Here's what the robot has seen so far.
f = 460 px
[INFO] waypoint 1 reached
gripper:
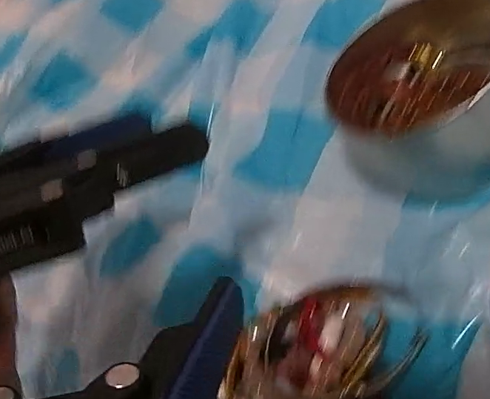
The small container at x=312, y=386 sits 0.153 m from the camera.
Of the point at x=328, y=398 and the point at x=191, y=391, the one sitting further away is the point at x=328, y=398.
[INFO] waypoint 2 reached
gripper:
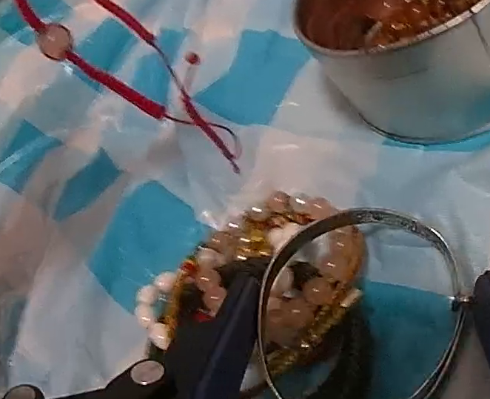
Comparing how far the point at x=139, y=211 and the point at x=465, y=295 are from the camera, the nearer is the point at x=465, y=295.
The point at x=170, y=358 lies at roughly 0.092 m from the camera.
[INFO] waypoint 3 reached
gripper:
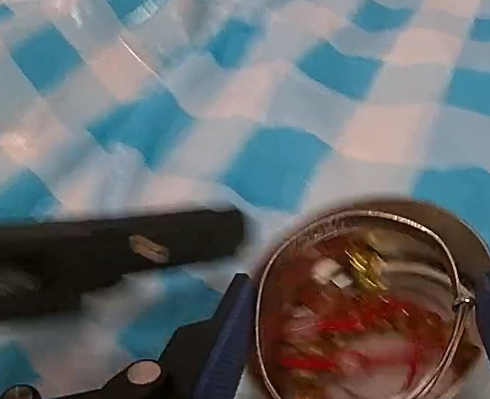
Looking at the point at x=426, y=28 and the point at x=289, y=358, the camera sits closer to the point at x=289, y=358.
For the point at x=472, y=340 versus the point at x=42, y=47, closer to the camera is the point at x=472, y=340.
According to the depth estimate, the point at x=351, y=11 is 0.390 m from the camera.
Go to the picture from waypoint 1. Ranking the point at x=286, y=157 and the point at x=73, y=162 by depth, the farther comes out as the point at x=286, y=157.
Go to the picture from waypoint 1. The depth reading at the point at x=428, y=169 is 0.171 m.
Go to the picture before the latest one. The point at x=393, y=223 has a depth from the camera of 0.141 m.
